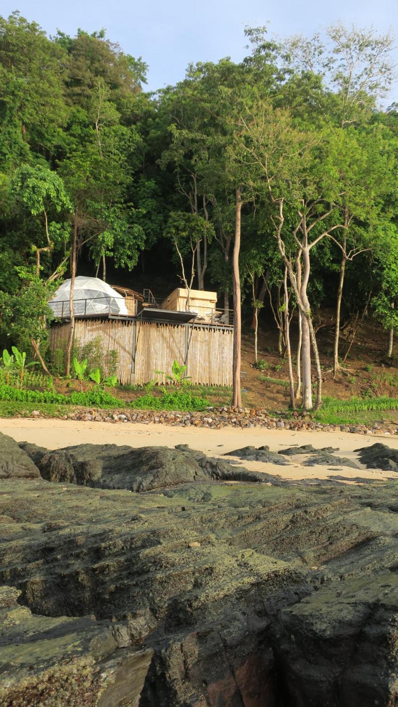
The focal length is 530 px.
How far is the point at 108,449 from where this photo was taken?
347 inches

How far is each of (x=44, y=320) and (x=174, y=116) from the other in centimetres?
1604

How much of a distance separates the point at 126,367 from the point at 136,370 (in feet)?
1.27

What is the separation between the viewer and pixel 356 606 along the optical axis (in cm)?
259

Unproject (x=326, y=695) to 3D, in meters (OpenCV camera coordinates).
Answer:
(0.58, 1.55, 2.41)

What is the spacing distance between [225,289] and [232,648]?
82.0 feet

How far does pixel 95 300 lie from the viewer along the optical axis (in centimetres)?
2358

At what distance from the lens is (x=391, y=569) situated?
328 cm

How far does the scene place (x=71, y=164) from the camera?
22.8 m

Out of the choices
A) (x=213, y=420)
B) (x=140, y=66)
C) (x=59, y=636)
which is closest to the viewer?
(x=59, y=636)

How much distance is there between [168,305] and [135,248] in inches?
228

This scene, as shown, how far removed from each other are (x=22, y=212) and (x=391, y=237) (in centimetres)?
1667

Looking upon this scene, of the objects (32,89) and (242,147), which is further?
(32,89)

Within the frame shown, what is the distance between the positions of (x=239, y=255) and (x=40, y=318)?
33.7ft

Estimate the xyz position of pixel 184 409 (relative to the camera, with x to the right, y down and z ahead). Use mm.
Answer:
(-482, 1875, 17703)

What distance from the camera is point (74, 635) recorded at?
2.58m

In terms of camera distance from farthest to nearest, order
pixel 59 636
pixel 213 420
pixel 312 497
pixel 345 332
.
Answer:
pixel 345 332 → pixel 213 420 → pixel 312 497 → pixel 59 636

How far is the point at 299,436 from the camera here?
14008 millimetres

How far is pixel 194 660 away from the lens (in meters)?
2.60

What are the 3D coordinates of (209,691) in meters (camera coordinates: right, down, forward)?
(0.05, 1.62, 2.55)

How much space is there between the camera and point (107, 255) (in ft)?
97.0

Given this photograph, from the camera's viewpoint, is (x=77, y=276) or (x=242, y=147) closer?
(x=242, y=147)

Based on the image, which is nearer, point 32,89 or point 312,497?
point 312,497
